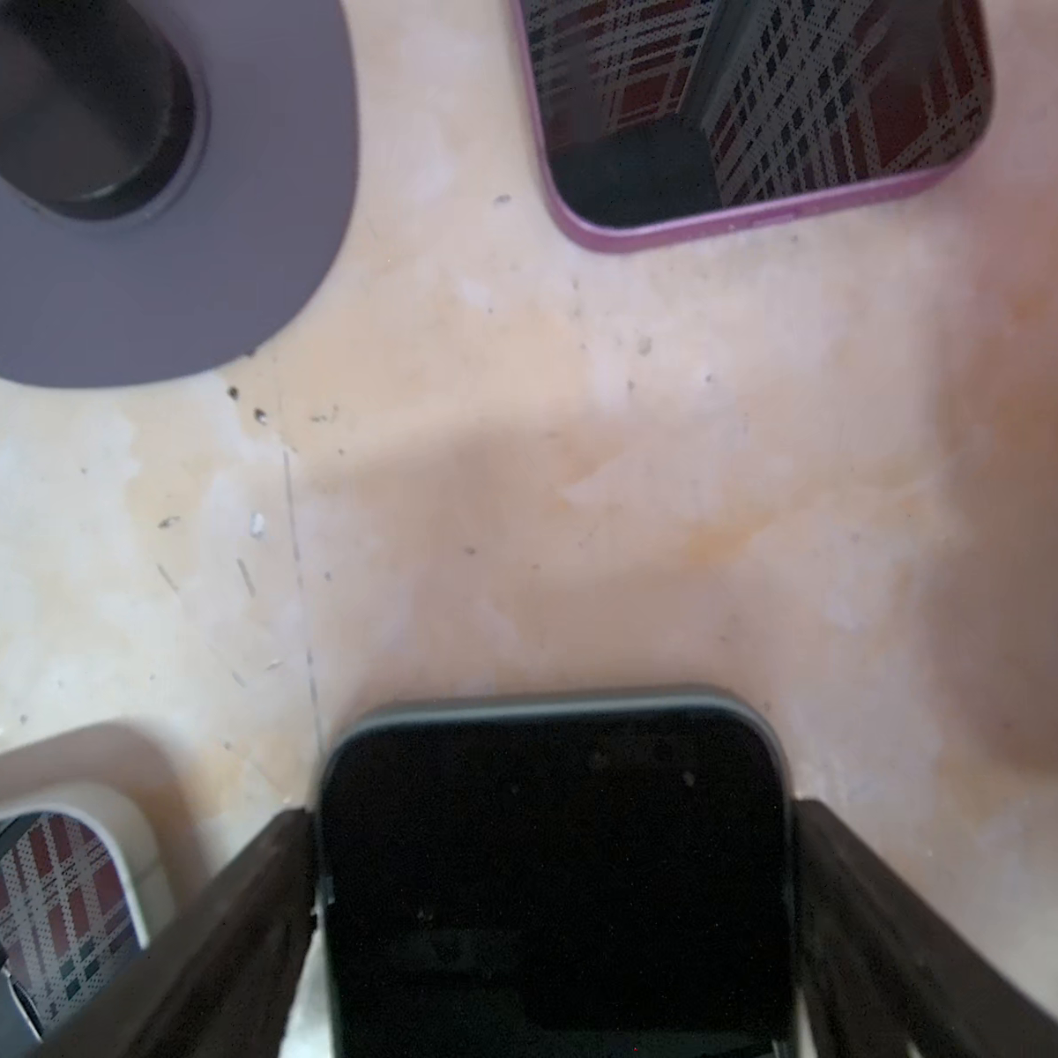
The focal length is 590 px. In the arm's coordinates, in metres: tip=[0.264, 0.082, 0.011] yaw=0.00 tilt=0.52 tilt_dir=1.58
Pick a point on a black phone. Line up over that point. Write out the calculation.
Black phone: at (555, 880)
Where the gripper would land: (548, 858)
Offset right in the image: about 0.001 m
Offset up in the image: about -0.002 m
Image right, in the arm's axes = (cos(yaw), sin(yaw)) = (cos(0.00), sin(0.00)) = (1.000, 0.000)
Image up, in the arm's axes = (-sin(yaw), cos(yaw)) = (0.000, 1.000)
Move = offset right * image right + offset up * image up = 0.001 * (1.000, 0.000) + (-0.002) * (0.000, 1.000) = (0.001, -0.002) m
New position = tip + move = (0.264, 0.082) + (0.001, -0.002) = (0.265, 0.080) m
Length of the move = sqrt(0.001^2 + (-0.002)^2) = 0.002 m
Already lined up (within 0.02 m)? 0.002 < 0.02, so yes
